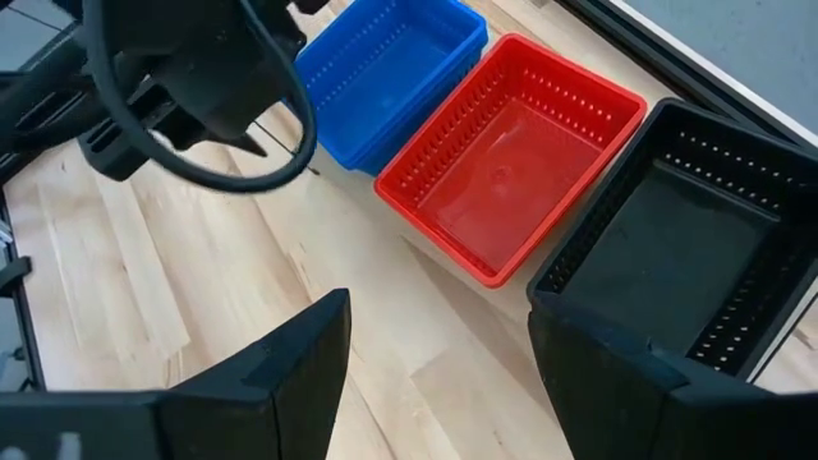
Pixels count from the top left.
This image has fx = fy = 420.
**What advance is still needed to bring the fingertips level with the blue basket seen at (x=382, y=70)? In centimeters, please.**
34 centimeters.

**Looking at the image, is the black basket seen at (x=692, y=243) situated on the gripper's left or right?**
For the black basket seen at (x=692, y=243), it's right.

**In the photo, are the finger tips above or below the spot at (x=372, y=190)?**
In the photo, the finger tips are below the spot at (x=372, y=190).

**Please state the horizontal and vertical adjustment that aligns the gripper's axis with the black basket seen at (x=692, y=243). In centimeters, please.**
Move the gripper 18 centimeters right and 5 centimeters down.

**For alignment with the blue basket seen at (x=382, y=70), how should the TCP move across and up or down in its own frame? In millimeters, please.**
The alignment correction needed for the blue basket seen at (x=382, y=70) in gripper coordinates is 35 millimeters left and 61 millimeters up.

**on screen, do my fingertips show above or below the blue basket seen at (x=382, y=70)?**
The fingertips appear below the blue basket seen at (x=382, y=70) in the photo.

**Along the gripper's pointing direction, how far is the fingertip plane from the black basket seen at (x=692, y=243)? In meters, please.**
0.17 meters forward.

